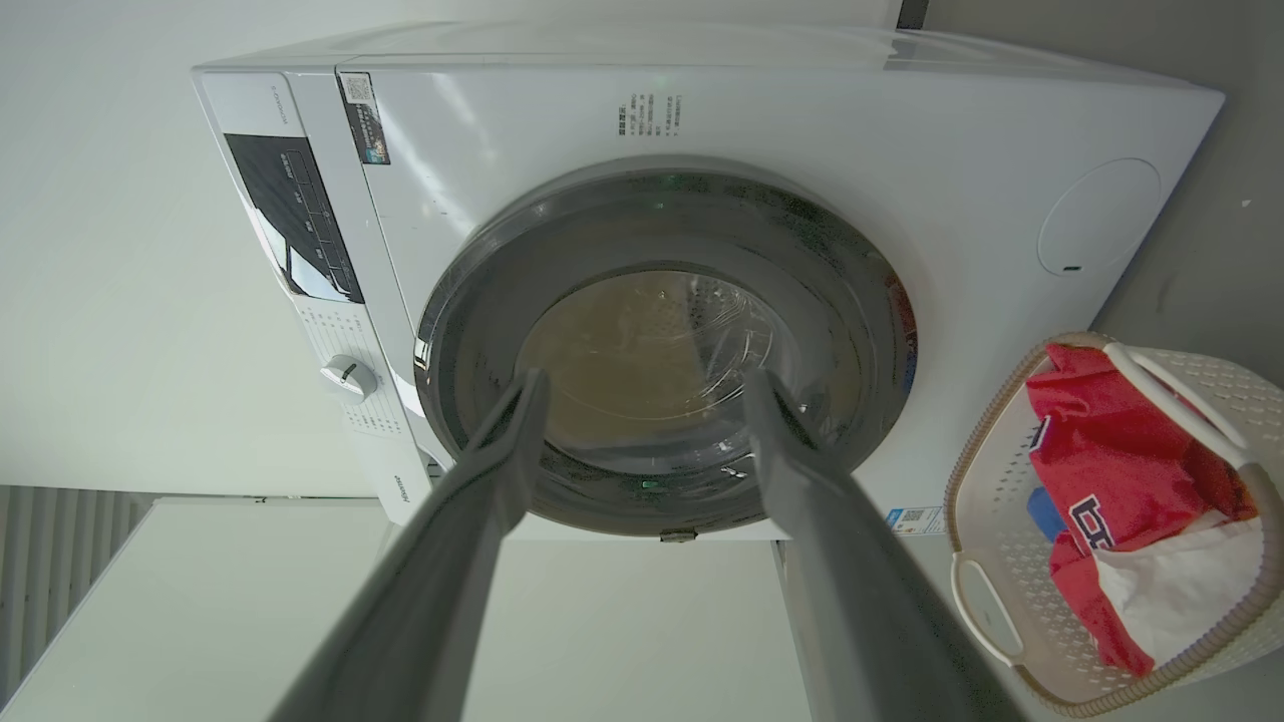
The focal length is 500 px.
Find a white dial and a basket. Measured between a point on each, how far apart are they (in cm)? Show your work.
White dial: pixel (349, 379), depth ≈ 52.0 cm
Basket: pixel (1080, 688), depth ≈ 40.4 cm
Gap in the image plane ≈ 73.7 cm
Depth gap = 52.0 − 40.4 = 11.6 cm
Distance = √(gap in the image plane² + depth gap²) = √(73.7² + 11.6²) = 74.6 cm
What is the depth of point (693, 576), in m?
1.402
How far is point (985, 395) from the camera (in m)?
0.551
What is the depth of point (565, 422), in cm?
59.1
